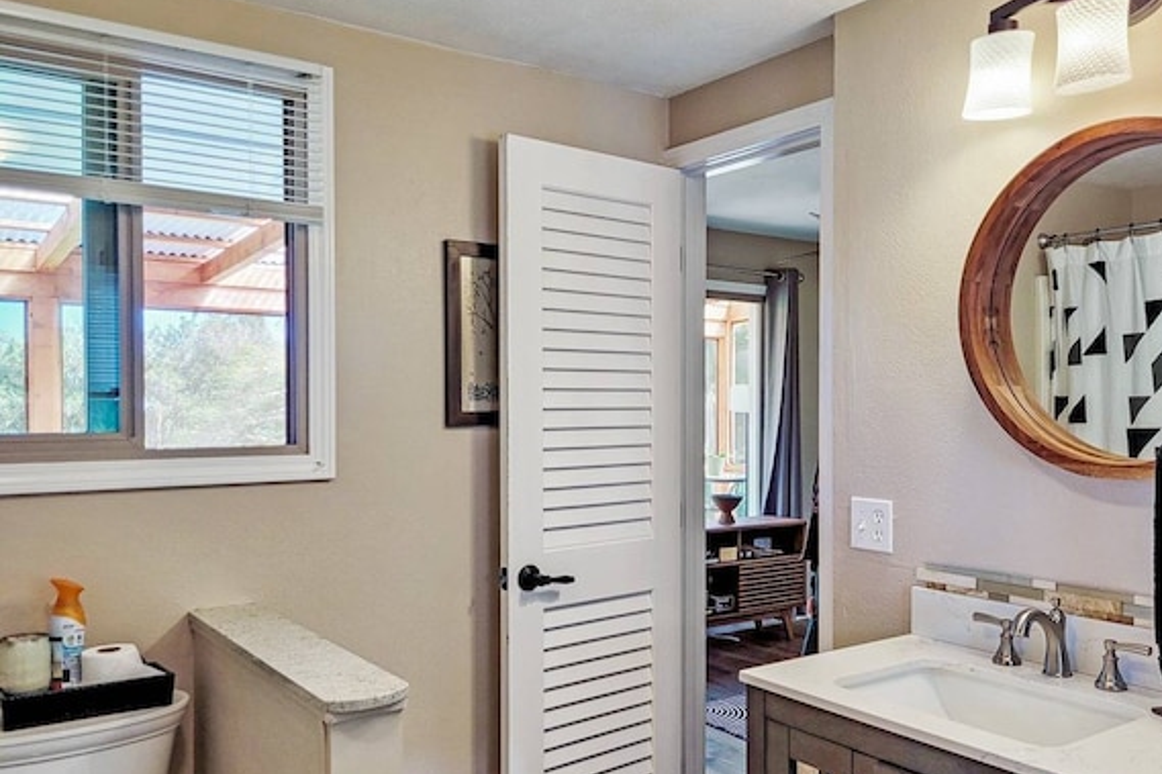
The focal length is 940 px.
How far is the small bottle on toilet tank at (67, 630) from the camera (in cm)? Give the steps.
Edge pixels: (67, 578), (67, 683)
True size ≈ 21.0 cm
Apparent size = 683 - 578 = 105 px
Depth = focal length · true size / apparent size = 940 · 21.0 / 105 = 188.0 cm
